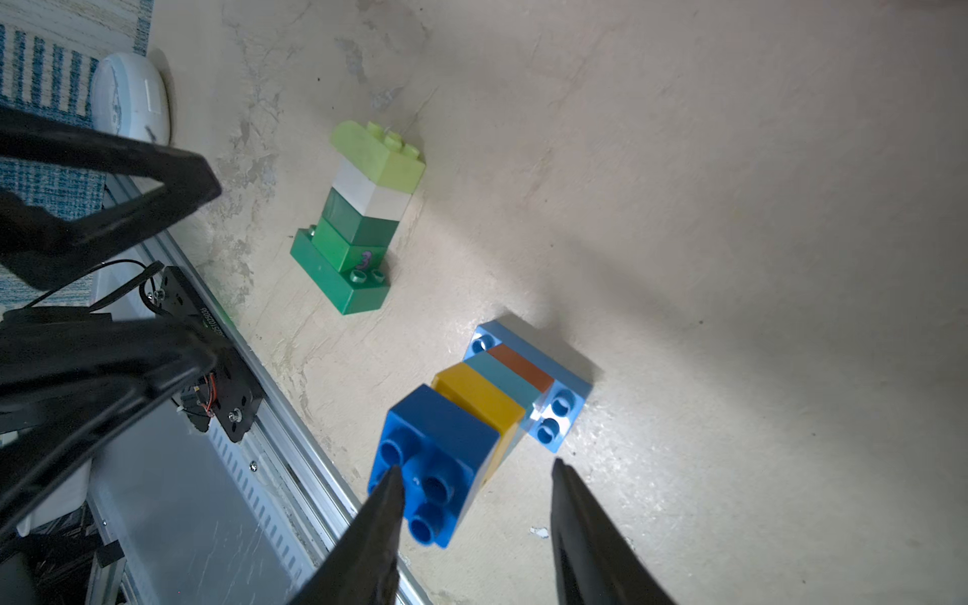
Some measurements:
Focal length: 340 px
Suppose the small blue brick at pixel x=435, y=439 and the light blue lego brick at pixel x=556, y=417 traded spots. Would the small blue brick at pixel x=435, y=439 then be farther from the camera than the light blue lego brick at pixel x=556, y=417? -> yes
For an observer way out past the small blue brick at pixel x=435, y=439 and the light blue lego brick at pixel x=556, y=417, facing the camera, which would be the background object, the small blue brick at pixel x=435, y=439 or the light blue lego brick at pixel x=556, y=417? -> the small blue brick
